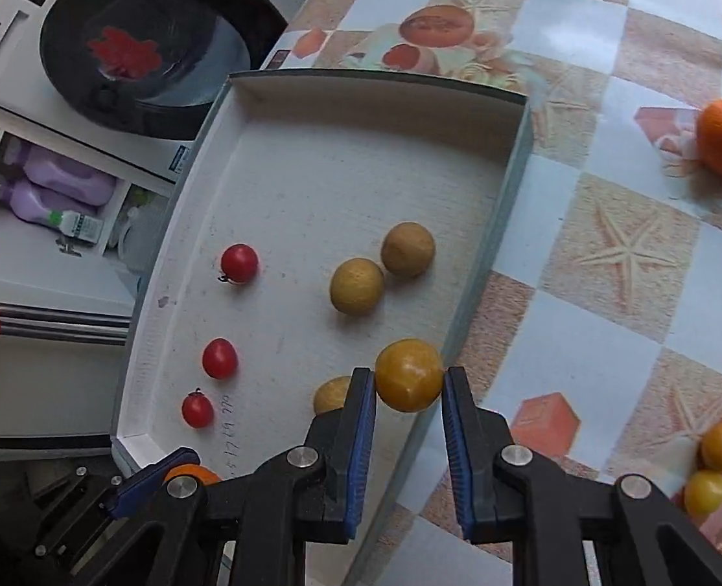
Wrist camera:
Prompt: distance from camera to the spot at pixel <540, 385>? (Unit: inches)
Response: Approximately 6.4 in.

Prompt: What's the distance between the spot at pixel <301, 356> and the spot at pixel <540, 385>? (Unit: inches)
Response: Approximately 4.9 in.

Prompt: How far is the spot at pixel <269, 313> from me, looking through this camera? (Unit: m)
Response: Approximately 0.231 m.

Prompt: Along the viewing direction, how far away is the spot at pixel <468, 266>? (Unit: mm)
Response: Approximately 183 mm.

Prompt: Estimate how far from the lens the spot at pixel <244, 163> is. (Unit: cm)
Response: Approximately 26.6 cm.

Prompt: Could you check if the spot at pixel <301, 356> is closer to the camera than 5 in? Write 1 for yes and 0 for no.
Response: 0

